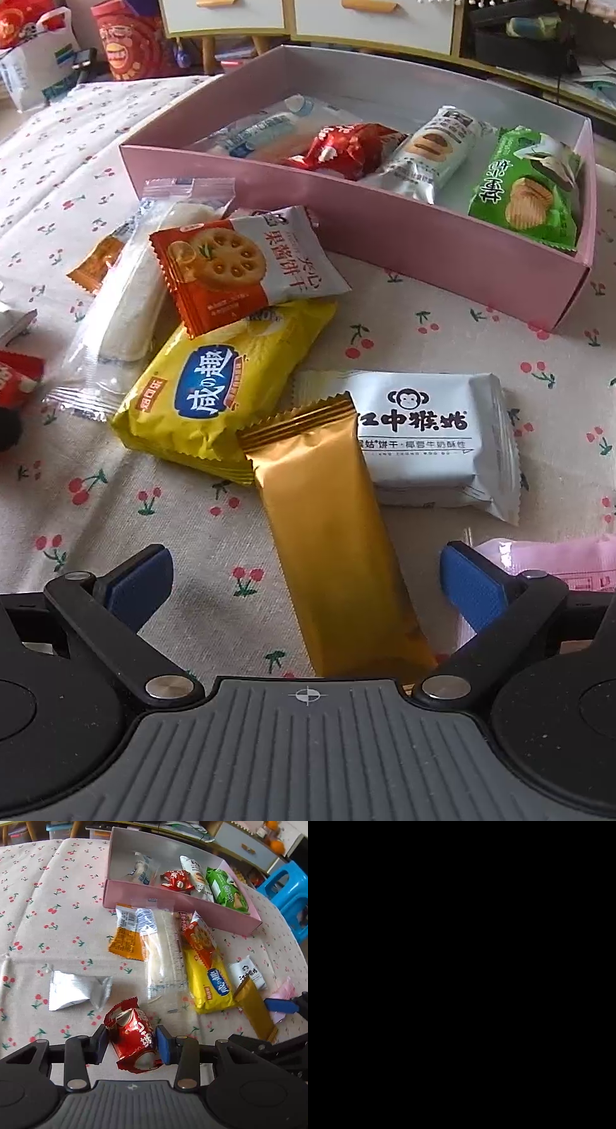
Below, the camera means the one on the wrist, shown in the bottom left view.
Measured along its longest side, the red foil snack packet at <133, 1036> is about 2.3 inches.
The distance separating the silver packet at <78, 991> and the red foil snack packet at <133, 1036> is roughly 2.5 inches.
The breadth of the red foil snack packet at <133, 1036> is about 1.3 inches.
